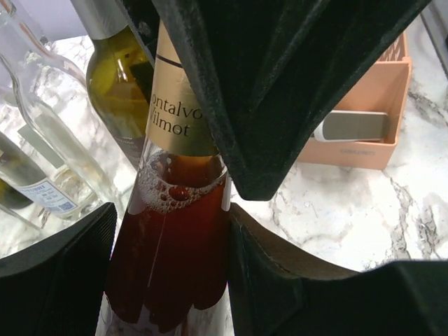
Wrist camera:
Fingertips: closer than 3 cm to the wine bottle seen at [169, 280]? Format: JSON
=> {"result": false}
